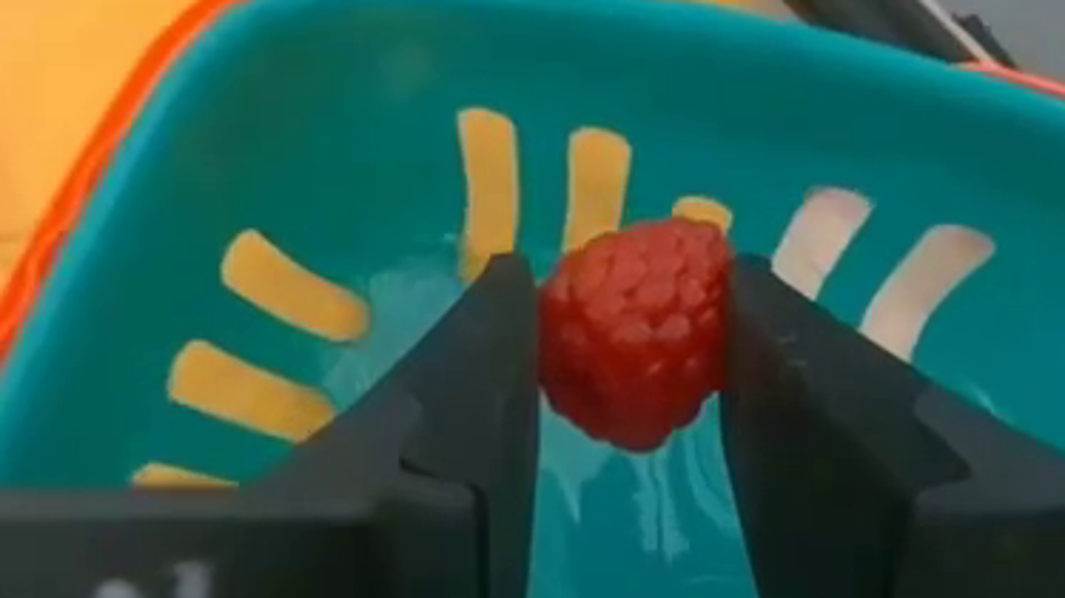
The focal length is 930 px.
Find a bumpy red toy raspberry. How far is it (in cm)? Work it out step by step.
Position in the image: (633, 291)
Edges: (629, 448), (638, 226)
Apparent size = sqrt((638 - 629)^2 + (448 - 226)^2) = 222 px
True size ≈ 2.5 cm
Depth = focal length * true size / apparent size = 930 * 2.5 / 222 = 10.5 cm
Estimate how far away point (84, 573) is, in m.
0.037
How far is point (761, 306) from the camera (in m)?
0.092
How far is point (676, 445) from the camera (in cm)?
23.5
